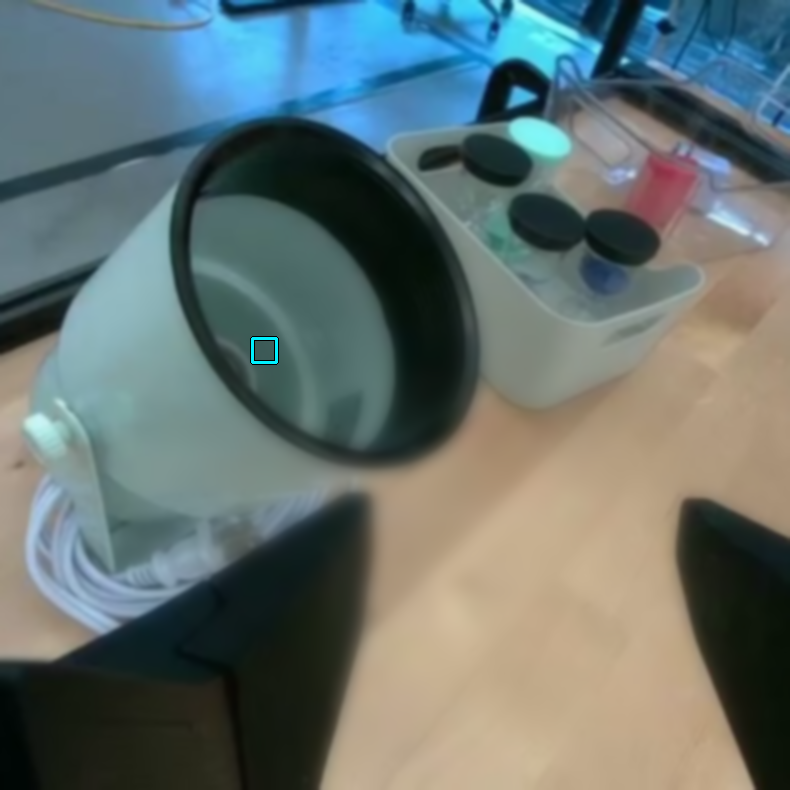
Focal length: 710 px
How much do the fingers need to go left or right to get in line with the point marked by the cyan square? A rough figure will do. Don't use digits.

left nine centimetres

